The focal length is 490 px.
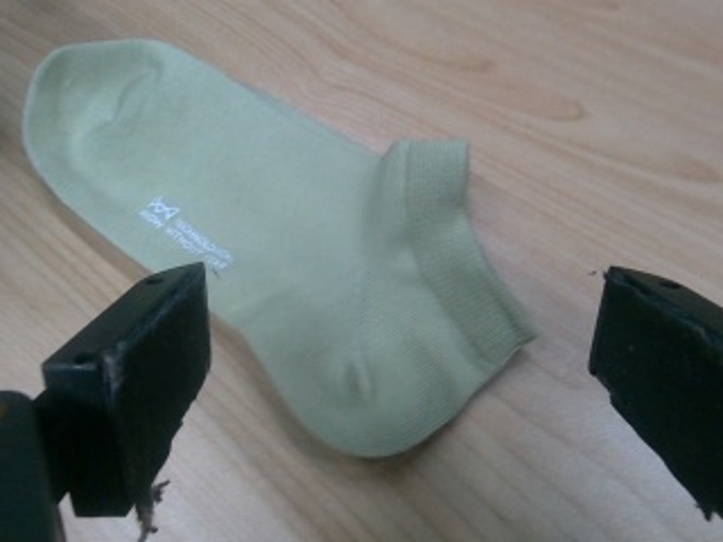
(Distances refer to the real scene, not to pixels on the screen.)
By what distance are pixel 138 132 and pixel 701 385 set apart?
19.5cm

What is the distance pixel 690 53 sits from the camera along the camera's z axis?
0.200m

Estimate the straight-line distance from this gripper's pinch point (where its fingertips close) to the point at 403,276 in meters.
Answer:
0.038

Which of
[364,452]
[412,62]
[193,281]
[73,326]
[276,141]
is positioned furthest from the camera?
[412,62]

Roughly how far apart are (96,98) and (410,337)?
0.158 meters

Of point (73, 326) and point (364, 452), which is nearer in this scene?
point (364, 452)

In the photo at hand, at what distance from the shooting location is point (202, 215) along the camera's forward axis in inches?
6.80

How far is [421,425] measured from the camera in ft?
0.438

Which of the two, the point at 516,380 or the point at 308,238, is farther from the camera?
the point at 308,238

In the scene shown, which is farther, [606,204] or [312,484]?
[606,204]

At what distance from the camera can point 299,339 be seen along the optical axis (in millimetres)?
142

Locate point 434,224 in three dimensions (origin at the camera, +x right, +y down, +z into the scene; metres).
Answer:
(0.022, -0.014, 0.149)

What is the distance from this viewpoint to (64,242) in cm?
17.4

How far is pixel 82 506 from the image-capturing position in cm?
6.7

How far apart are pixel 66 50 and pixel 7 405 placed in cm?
18.3

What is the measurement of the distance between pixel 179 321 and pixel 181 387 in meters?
0.012

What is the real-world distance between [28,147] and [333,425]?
0.506 feet

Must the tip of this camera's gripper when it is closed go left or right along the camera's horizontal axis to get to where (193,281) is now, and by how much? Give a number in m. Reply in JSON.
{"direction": "left", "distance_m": 0.037}

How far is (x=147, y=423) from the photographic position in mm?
72

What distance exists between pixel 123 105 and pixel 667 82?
216 millimetres

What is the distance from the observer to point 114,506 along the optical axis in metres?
0.067

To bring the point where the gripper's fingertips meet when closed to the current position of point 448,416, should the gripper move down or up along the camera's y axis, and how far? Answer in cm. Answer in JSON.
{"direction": "down", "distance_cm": 3.4}

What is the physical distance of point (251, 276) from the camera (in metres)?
0.158

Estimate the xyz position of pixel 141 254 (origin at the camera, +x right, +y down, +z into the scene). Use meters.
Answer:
(-0.074, -0.006, 0.163)

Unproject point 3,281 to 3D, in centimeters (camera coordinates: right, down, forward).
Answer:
(-12.5, 0.4, 16.8)

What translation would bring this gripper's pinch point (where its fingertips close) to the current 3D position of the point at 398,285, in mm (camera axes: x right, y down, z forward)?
(5, -2, 37)

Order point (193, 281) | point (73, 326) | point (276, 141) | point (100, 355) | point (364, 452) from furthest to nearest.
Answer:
point (276, 141), point (73, 326), point (364, 452), point (193, 281), point (100, 355)
